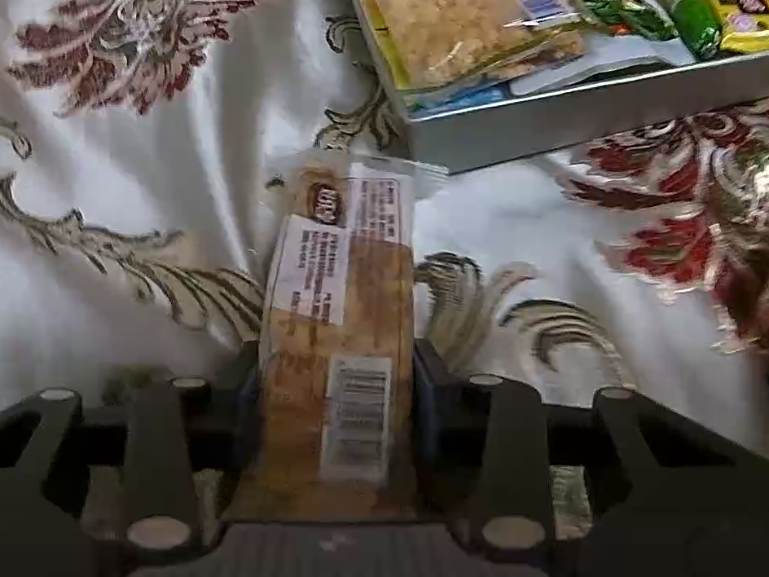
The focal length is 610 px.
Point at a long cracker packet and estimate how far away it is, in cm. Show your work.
Position in the image: (339, 301)
Endpoints: (261, 331), (411, 345)
Size in the image = sqrt((411 - 261)^2 + (345 - 331)^2) = 151 px
Physical size ≈ 3.7 cm
Distance = focal length * physical size / size in the image = 610 * 3.7 / 151 = 14.9 cm
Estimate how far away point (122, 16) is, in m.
0.289
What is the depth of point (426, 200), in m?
0.213
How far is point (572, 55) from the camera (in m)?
0.208
